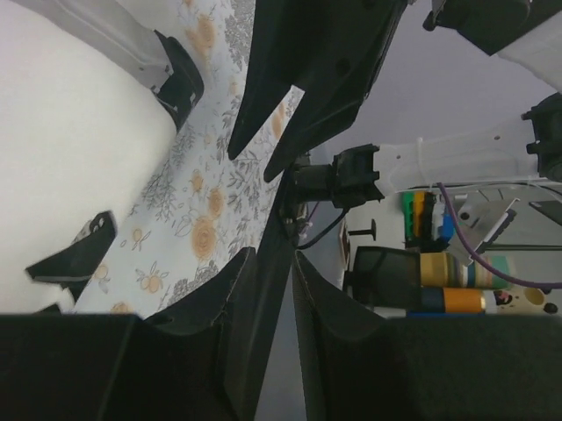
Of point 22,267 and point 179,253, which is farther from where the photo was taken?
point 179,253

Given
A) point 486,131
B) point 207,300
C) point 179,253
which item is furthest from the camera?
point 486,131

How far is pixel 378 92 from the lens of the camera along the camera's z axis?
2.449 feet

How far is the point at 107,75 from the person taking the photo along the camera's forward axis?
18.5 centimetres

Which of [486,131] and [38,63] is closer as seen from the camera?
[38,63]

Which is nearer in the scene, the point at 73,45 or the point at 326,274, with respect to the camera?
the point at 73,45

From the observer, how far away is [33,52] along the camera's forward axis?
0.498 feet

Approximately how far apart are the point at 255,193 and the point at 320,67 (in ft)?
0.88

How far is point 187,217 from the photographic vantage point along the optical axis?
1.004ft

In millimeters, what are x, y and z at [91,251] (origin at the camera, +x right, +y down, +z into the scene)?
(-87, 18, 164)

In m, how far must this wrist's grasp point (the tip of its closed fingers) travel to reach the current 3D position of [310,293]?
0.06

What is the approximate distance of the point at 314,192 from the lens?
0.56 m

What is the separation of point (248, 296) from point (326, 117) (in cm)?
14.4

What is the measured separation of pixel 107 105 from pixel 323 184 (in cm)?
41.0

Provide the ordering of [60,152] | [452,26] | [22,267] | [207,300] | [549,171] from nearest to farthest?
1. [207,300]
2. [22,267]
3. [60,152]
4. [452,26]
5. [549,171]

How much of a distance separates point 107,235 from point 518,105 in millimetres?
773

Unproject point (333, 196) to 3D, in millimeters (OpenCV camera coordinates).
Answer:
(94, -28, 546)

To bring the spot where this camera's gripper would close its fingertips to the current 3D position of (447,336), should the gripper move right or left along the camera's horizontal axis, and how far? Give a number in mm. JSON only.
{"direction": "right", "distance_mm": 18}

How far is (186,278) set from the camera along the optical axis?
0.30 meters

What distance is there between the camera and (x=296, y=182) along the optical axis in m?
0.57

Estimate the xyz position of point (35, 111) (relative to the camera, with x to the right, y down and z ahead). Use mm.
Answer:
(-106, -45, 150)

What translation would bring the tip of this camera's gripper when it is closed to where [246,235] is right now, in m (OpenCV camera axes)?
(-0.032, 0.008, 0.269)

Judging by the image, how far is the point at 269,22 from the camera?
187 mm

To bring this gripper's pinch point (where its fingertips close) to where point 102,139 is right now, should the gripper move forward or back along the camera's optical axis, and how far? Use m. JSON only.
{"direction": "forward", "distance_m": 0.026}

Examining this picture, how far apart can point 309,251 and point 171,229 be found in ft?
1.42

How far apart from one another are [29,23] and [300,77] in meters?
0.15

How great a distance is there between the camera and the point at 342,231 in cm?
100.7
